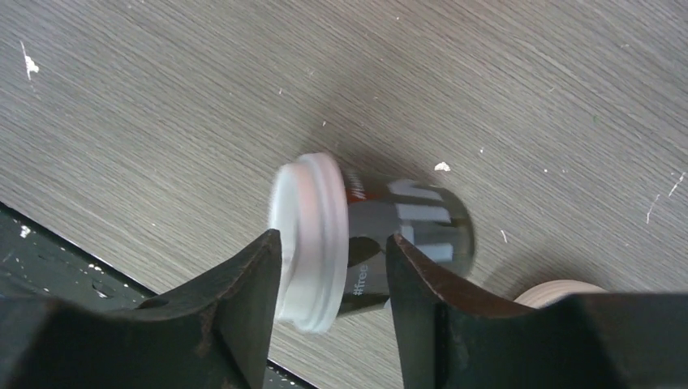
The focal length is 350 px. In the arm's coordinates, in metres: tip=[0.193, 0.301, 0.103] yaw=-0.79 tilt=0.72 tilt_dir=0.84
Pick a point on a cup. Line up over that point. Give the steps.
Cup: pixel (340, 208)
Spot straight below the gripper: (332, 241)
Offset right in the picture ≈ 0.003 m
Offset up in the picture ≈ 0.013 m
Picture right, in the arm's axes = (cos(yaw), sin(yaw)) = (cos(-0.79), sin(-0.79)) = (0.704, -0.710)
Picture up, in the arm's axes = (-sin(yaw), cos(yaw)) = (0.710, 0.704)
Move = offset right × picture right + offset up × picture up = 0.003 × (0.704, -0.710) + 0.013 × (0.710, 0.704) = (0.011, 0.007) m
Goal = tip + move = (0.193, 0.301) + (0.011, 0.007) = (0.204, 0.308) m
Distance to move = √(0.011² + 0.007²) = 0.013 m
Lined up to begin with (within 0.02 m)? 0.013 < 0.02, so yes
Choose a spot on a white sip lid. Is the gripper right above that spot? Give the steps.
White sip lid: pixel (309, 210)
Spot straight below the gripper: (332, 241)
Offset right in the picture ≈ -0.010 m
Offset up in the picture ≈ 0.013 m
Picture right, in the arm's axes = (cos(yaw), sin(yaw)) = (cos(-0.79), sin(-0.79)) = (0.704, -0.710)
Picture up, in the arm's axes = (-sin(yaw), cos(yaw)) = (0.710, 0.704)
Move = offset right × picture right + offset up × picture up = -0.010 × (0.704, -0.710) + 0.013 × (0.710, 0.704) = (0.002, 0.016) m
Goal = tip + move = (0.193, 0.301) + (0.002, 0.016) = (0.195, 0.317) m
Distance to move = √(0.002² + 0.016²) = 0.016 m
Lined up (within 0.02 m)? 0.016 < 0.02, so yes
